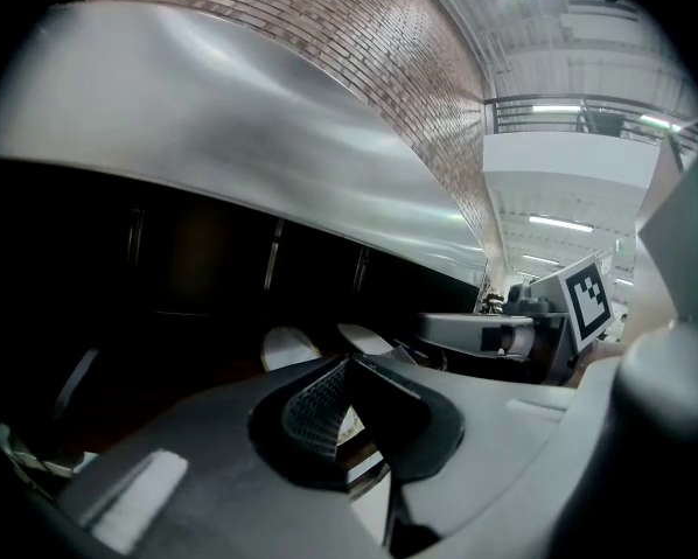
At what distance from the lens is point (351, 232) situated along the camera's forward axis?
0.313ft

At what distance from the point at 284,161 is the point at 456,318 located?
0.16 meters

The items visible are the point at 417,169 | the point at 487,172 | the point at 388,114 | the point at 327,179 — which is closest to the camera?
the point at 327,179

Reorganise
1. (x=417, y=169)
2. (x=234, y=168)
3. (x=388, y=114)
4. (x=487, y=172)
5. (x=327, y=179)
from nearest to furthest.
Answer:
(x=234, y=168) → (x=327, y=179) → (x=417, y=169) → (x=388, y=114) → (x=487, y=172)

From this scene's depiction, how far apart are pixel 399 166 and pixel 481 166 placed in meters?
2.60

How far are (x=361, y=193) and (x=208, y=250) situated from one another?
45.7 cm

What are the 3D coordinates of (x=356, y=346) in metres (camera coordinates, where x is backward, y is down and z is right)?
(-0.399, 0.155, 0.018)

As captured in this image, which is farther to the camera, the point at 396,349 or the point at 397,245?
the point at 396,349

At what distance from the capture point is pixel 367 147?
0.271 feet

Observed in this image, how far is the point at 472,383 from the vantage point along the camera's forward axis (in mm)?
59

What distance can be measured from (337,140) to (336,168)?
14 mm

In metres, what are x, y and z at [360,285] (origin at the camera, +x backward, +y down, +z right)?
(-0.722, 0.024, 0.045)

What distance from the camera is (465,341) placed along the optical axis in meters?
0.13

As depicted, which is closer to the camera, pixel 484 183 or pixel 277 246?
pixel 277 246

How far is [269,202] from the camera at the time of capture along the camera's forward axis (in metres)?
0.06

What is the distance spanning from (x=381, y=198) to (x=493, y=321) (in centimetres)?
13.2

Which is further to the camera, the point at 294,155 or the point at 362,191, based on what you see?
the point at 362,191

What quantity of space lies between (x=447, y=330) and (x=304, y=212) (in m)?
0.14

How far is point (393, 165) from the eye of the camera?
9.8 cm

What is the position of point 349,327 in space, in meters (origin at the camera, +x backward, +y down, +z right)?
(-0.493, 0.136, 0.002)

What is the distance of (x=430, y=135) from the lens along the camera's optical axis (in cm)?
92.4

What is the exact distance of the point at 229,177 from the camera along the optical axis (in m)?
0.05

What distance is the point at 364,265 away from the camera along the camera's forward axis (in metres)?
0.72
